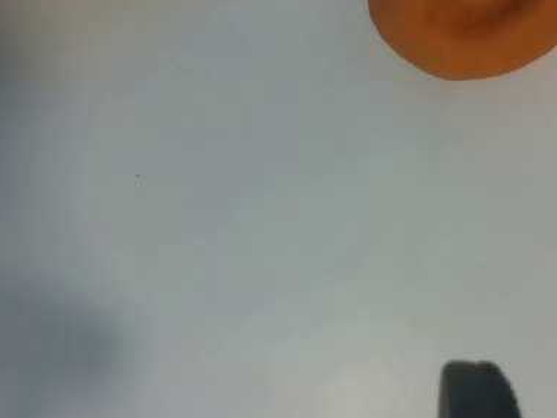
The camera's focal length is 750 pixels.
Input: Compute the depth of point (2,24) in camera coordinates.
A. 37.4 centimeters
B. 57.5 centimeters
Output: A
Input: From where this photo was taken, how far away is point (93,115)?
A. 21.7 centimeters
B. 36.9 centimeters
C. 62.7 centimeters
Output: B
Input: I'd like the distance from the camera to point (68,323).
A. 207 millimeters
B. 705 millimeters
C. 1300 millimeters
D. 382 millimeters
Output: D
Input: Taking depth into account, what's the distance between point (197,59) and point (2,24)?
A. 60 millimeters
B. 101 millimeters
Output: B
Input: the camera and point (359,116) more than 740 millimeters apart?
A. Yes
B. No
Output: B
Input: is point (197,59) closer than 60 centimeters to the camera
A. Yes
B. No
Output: A
